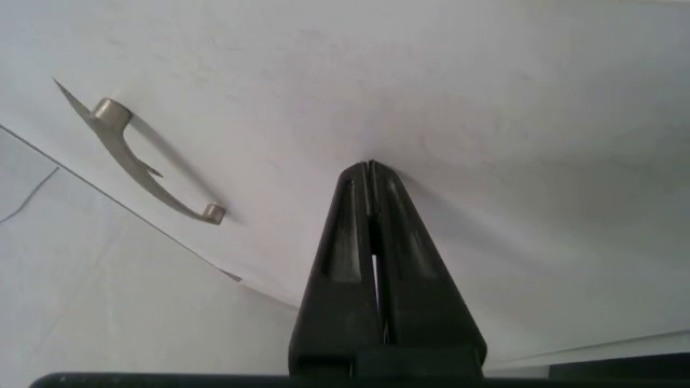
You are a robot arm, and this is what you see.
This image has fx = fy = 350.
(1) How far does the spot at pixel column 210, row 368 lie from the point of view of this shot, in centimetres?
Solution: 75.6 centimetres
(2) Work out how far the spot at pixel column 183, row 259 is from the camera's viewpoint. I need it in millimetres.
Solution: 879 millimetres
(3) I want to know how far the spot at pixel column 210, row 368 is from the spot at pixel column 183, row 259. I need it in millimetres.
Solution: 269 millimetres
